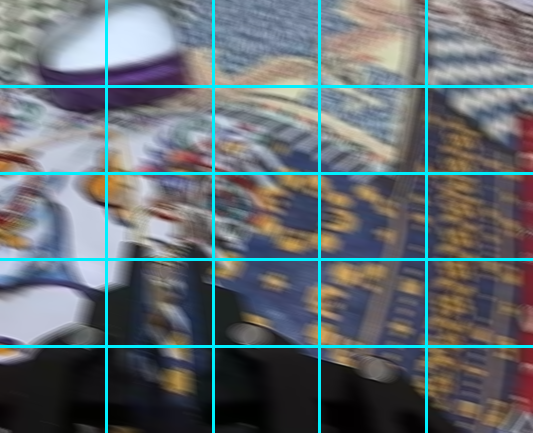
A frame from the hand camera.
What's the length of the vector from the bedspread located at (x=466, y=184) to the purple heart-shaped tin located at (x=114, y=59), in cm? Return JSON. {"estimate_cm": 21.4}
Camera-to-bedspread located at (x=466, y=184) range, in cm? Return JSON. {"estimate_cm": 20.2}
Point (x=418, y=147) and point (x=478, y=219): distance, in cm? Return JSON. {"estimate_cm": 5.0}
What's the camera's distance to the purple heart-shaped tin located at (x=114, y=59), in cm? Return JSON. {"estimate_cm": 21.5}
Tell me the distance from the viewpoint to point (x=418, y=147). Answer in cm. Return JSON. {"estimate_cm": 19.8}
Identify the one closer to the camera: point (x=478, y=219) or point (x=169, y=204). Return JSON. {"estimate": "point (x=169, y=204)"}
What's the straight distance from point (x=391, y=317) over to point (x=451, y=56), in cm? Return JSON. {"estimate_cm": 18.4}
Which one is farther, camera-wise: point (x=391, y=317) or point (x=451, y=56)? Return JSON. {"estimate": "point (x=451, y=56)"}
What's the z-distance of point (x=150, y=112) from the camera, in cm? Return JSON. {"estimate_cm": 22.0}
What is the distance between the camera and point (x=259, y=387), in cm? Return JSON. {"estimate_cm": 7.3}
